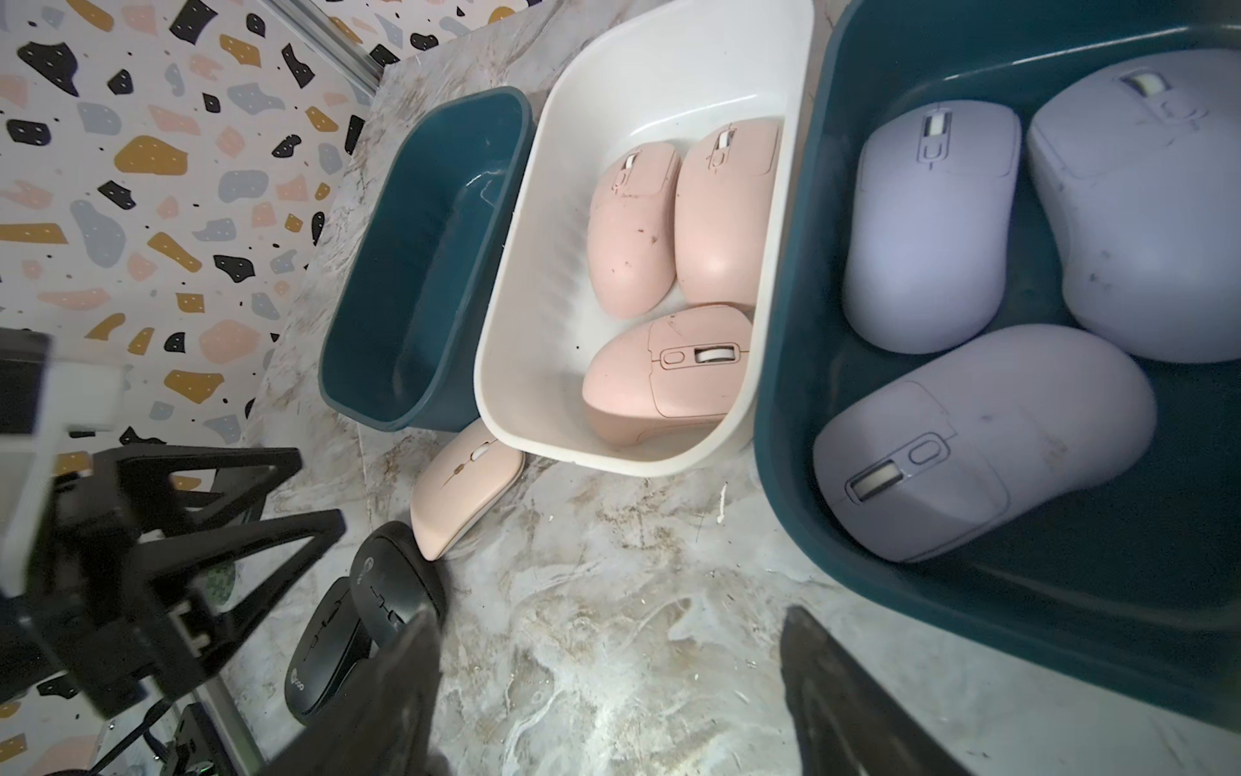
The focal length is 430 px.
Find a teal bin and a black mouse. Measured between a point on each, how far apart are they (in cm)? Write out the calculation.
Teal bin: pixel (1101, 588), depth ≈ 14.7 cm
Black mouse: pixel (394, 580), depth ≈ 30.1 cm
Difference in the image plane ≈ 32.2 cm
Depth difference = 30.1 − 14.7 = 15.4 cm
Straight-line distance = √(difference in the image plane² + depth difference²) = √(32.2² + 15.4²) = 35.7 cm
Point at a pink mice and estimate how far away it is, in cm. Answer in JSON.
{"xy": [631, 203], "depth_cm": 25.6}
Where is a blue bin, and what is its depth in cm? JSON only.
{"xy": [411, 311], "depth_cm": 39.4}
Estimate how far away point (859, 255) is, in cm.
19.2
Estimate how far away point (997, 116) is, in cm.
17.9
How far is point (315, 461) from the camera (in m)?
0.444
